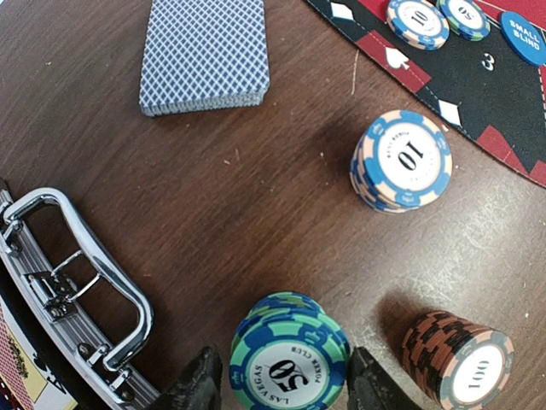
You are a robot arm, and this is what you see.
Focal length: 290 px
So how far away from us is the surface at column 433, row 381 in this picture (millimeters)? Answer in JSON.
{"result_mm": 90}
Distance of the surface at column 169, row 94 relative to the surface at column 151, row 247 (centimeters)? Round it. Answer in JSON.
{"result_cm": 7}
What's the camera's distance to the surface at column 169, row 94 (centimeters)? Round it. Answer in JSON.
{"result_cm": 12}
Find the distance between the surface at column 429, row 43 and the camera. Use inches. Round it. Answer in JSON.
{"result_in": 5}
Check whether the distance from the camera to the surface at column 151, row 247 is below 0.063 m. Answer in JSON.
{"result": false}
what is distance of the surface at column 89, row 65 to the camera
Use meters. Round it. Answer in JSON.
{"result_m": 0.14}
